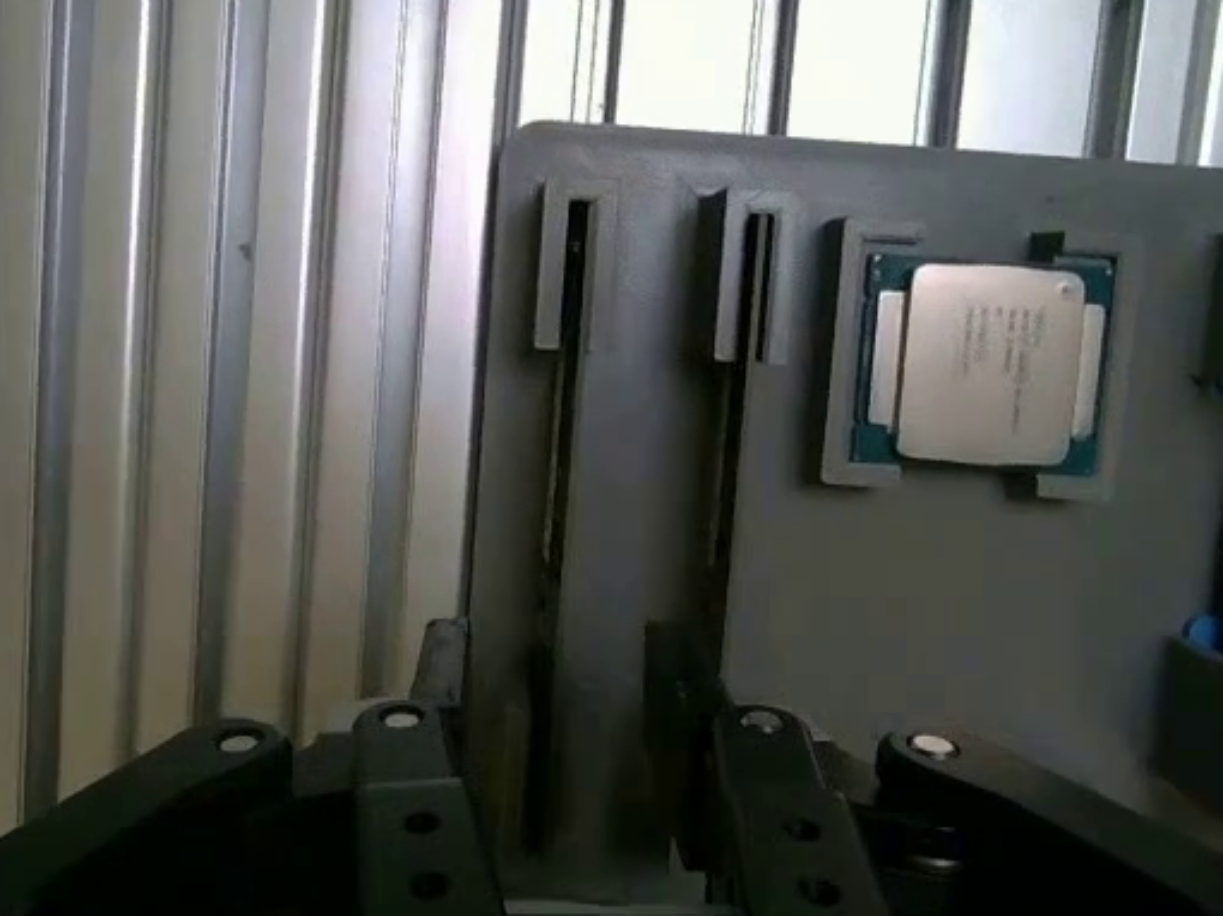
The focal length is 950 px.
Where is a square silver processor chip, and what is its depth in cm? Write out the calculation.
Location: (993, 332)
Edges: (982, 465), (999, 264)
Size in pixels = sqrt((999 - 982)^2 + (465 - 264)^2) = 202 px
Actual size: about 4.2 cm
Depth = focal length * actual size / size in pixels = 950 * 4.2 / 202 = 19.8 cm
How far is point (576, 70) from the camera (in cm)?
21.4
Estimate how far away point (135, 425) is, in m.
0.22
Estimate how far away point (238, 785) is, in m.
0.10
